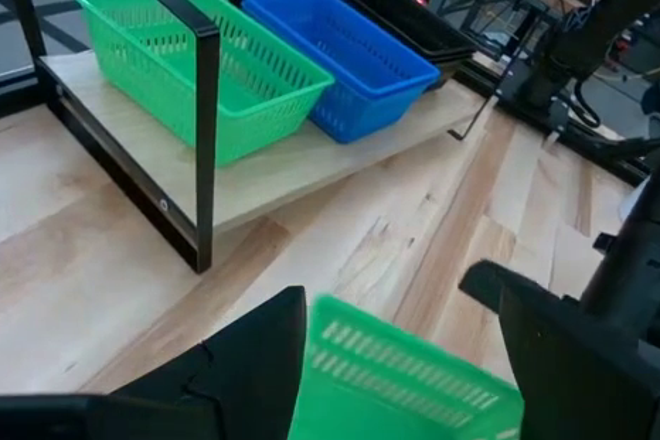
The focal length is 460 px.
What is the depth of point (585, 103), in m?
0.730
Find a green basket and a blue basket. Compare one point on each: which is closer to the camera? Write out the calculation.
Green basket: pixel (275, 81), depth ≈ 38.5 cm
Blue basket: pixel (381, 74), depth ≈ 45.4 cm
Comparison: 38.5 < 45.4
Closer: green basket
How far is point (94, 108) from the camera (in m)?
0.316
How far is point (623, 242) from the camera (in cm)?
24.6
